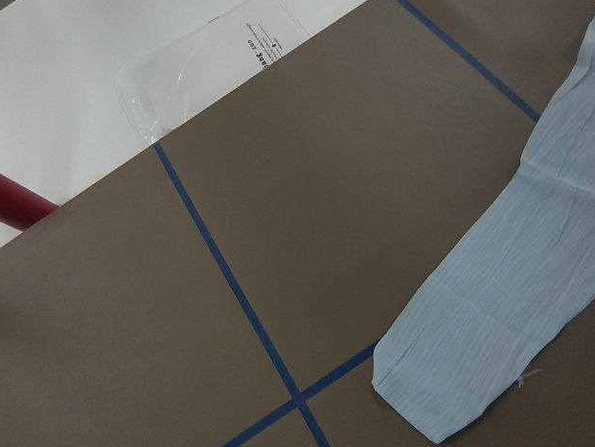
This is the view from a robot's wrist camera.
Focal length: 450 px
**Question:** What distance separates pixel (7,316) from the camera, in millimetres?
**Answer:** 578

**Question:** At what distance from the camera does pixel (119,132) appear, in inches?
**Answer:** 31.1

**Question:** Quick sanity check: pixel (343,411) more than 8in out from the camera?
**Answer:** yes

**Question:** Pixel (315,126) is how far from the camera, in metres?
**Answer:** 0.580

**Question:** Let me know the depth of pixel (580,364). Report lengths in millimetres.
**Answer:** 419

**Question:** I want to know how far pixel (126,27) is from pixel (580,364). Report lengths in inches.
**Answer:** 36.6

